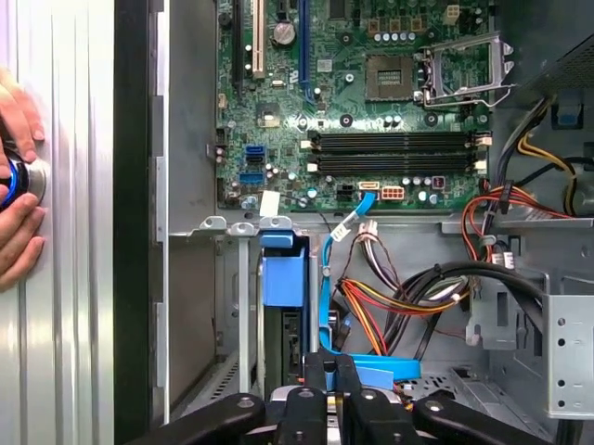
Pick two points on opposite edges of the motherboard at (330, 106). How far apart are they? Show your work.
Actual span ≈ 24.4 cm
Edge pixels: (217, 106), (489, 106)
Apparent span = 489 - 217 = 272 px
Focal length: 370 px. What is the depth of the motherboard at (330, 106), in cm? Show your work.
Depth = focal length · actual span / apparent span = 370 · 24.4 / 272 = 33.2 cm
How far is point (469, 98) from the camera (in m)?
0.315
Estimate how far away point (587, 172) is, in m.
0.320
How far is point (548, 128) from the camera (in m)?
0.326
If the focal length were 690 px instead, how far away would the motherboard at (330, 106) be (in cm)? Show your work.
Depth = focal length · actual span / apparent span = 690 · 24.4 / 272 = 61.9 cm
